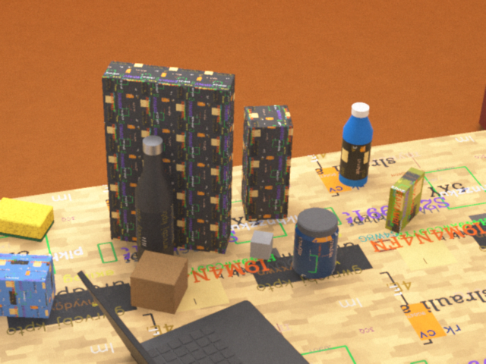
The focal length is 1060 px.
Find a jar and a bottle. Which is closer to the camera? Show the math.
Jar: at (315, 243), depth ≈ 165.4 cm
Bottle: at (356, 147), depth ≈ 187.1 cm
Compare the depths: 165.4 < 187.1
Closer to the camera: jar
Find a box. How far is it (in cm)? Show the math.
Location: (266, 161)
Opposite edges: (265, 219), (268, 105)
Size in the image = √((268 - 265)² + (219 - 105)²) = 114 px
Real size ≈ 20.1 cm
Distance = focal length · real size / size in the image = 1060 · 20.1 / 114 = 186.9 cm
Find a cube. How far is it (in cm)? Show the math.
Location: (261, 245)
Opposite edges: (259, 258), (263, 231)
Size in the image = √((263 - 259)² + (258 - 231)²) = 27 px
Real size ≈ 4.5 cm
Distance = focal length · real size / size in the image = 1060 · 4.5 / 27 = 176.7 cm
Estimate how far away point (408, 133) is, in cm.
361.7
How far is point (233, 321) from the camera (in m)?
1.600
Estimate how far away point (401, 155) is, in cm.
201.0
